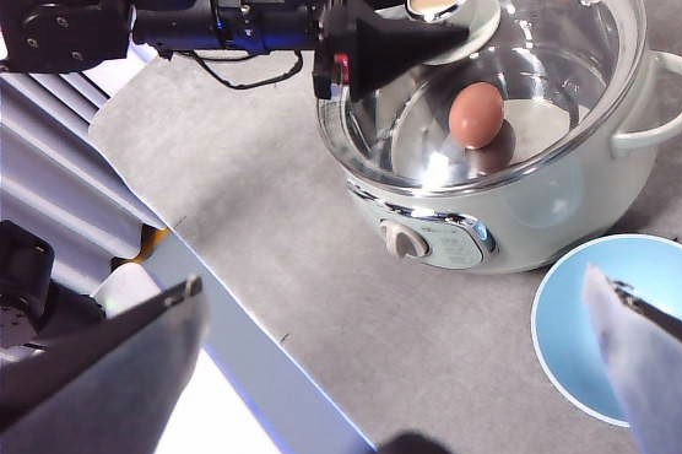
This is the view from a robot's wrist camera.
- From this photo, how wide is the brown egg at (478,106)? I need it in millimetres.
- 42 mm
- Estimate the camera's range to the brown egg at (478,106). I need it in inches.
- 16.5 in
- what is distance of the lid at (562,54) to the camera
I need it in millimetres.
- 436 mm
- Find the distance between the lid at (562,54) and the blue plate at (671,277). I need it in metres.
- 0.186 m
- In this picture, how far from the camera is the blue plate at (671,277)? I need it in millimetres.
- 362 mm
